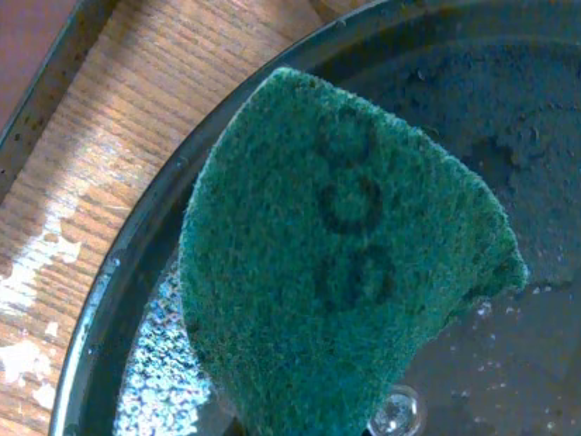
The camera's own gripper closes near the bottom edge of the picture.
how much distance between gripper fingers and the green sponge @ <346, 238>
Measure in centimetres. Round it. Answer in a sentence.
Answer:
Measured from the fingertips, the green sponge @ <346, 238> is 4cm away.
